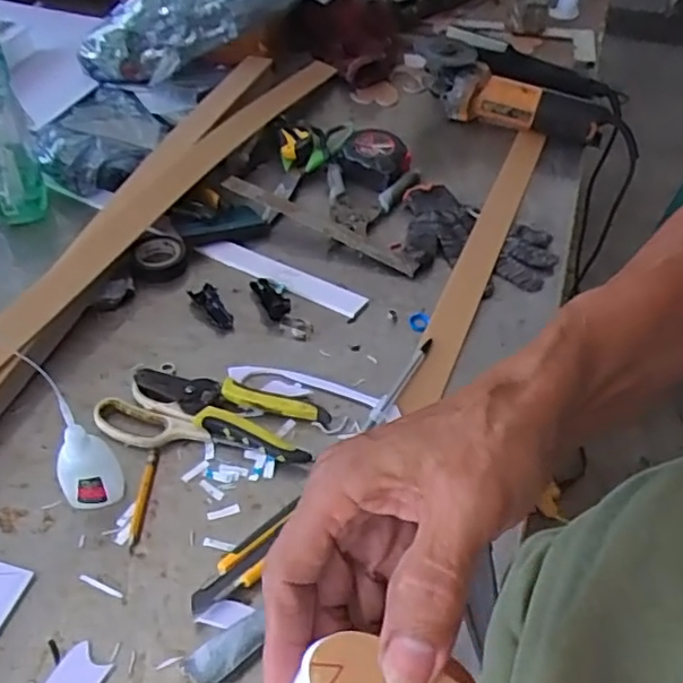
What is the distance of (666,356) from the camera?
0.305 metres

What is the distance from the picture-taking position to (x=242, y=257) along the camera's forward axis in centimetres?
73.9

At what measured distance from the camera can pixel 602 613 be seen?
279 mm

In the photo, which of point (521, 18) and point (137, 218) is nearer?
point (137, 218)

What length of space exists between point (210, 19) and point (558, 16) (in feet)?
2.213

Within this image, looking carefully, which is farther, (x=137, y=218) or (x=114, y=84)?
(x=114, y=84)

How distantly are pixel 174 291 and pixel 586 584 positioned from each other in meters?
0.513

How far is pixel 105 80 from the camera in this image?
0.975 metres

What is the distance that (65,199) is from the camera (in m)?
0.810

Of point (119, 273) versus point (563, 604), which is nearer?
point (563, 604)

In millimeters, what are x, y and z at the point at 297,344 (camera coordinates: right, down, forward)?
(-43, 3, 656)

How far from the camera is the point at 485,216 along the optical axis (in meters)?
0.817

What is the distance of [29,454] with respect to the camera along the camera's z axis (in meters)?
0.552

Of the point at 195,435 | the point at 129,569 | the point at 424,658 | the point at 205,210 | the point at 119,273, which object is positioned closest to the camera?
the point at 424,658

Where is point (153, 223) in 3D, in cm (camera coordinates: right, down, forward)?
(-21.1, -13.3, 75.2)

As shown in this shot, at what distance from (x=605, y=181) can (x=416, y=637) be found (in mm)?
965

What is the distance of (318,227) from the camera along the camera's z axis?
0.762 metres

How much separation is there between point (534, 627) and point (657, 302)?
0.173 m

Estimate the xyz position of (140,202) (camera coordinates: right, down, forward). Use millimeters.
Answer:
(-221, -153, 739)

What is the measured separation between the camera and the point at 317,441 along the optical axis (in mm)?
575

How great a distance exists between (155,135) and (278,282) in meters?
0.304

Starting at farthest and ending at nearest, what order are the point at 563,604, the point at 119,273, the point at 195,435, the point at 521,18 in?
the point at 521,18
the point at 119,273
the point at 195,435
the point at 563,604

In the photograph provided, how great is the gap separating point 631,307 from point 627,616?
5.17 inches
